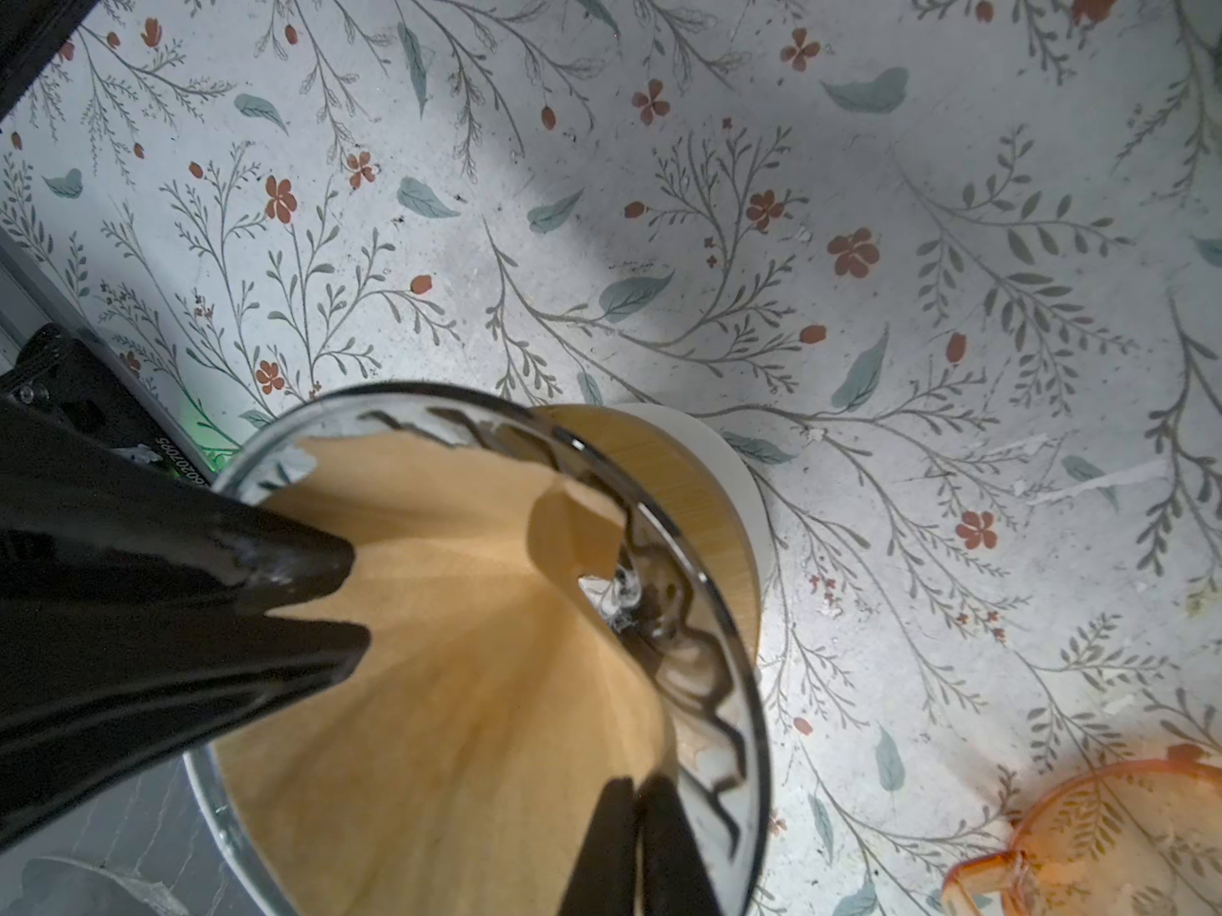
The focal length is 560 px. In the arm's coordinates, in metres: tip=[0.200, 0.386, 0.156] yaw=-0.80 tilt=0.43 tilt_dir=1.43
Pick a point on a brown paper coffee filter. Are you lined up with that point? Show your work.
Brown paper coffee filter: pixel (393, 854)
Going straight down, the gripper lands at: (729, 573)
Gap right in the picture ~ -0.053 m
Gap up in the picture ~ -0.021 m
Picture right, in the arm's axes = (cos(yaw), sin(yaw)) = (cos(-0.80), sin(-0.80)) = (0.697, -0.717)
Picture up, in the arm's axes = (-sin(yaw), cos(yaw)) = (0.717, 0.697)
Move = gap right * picture right + gap up * picture up = -0.053 * (0.697, -0.717) + (-0.021) * (0.717, 0.697) = (-0.052, 0.023) m
Goal = tip + move = (0.200, 0.386) + (-0.052, 0.023) = (0.148, 0.409) m
Length of the move = sqrt((-0.052)**2 + 0.023**2) = 0.057 m
Lined up (within 0.02 m)? 0.057 >= 0.02, so no
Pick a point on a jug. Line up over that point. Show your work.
Jug: pixel (1173, 889)
Going straight down, the gripper lands at: (729, 573)
Gap right in the picture ~ 0.164 m
Gap up in the picture ~ -0.101 m
Picture right, in the arm's axes = (cos(yaw), sin(yaw)) = (cos(-0.80), sin(-0.80)) = (0.697, -0.717)
Picture up, in the arm's axes = (-sin(yaw), cos(yaw)) = (0.717, 0.697)
Move = gap right * picture right + gap up * picture up = 0.164 * (0.697, -0.717) + (-0.101) * (0.717, 0.697) = (0.042, -0.188) m
Goal = tip + move = (0.200, 0.386) + (0.042, -0.188) = (0.242, 0.198) m
Length of the move = sqrt(0.042**2 + (-0.188)**2) = 0.193 m
Lined up to begin with (within 0.02 m)? 0.193 >= 0.02, so no
